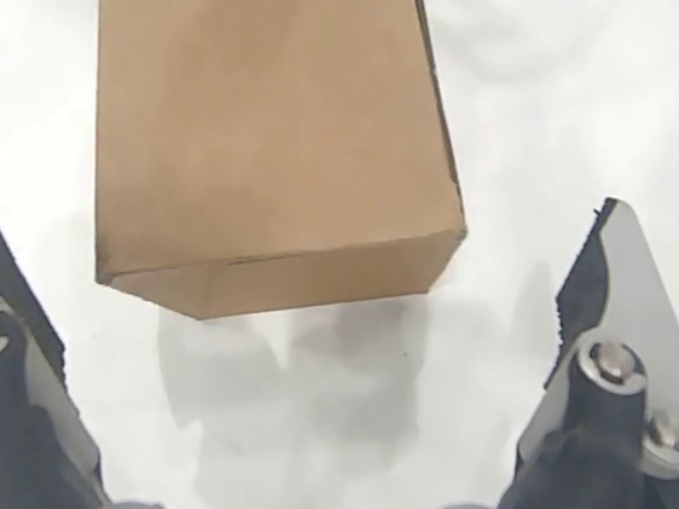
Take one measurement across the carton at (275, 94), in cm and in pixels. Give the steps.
Physical span ≈ 8.1 cm
Edge pixels: (96, 115), (436, 76)
Span in the image = √((436 − 96)² + (115 − 76)²) = 342 px
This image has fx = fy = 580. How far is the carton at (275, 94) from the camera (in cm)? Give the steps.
Distance from the camera = focal length × physical span ÷ span in the image = 580 × 8.1 ÷ 342 = 13.7 cm
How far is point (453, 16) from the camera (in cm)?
23.1
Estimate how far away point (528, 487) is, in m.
0.07
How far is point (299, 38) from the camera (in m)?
0.14
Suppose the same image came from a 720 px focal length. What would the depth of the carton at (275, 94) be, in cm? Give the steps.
Distance from the camera = focal length × physical span ÷ span in the image = 720 × 8.1 ÷ 342 = 17.1 cm
